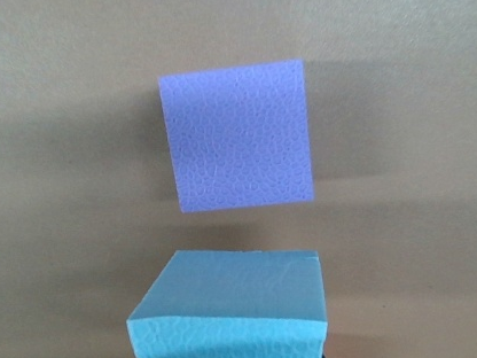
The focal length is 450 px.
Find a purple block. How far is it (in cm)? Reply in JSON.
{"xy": [235, 121], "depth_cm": 18.2}
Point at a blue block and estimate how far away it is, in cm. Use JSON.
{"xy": [228, 327], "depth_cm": 12.6}
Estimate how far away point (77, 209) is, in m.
0.266
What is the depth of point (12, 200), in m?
0.267
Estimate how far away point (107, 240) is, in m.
0.272
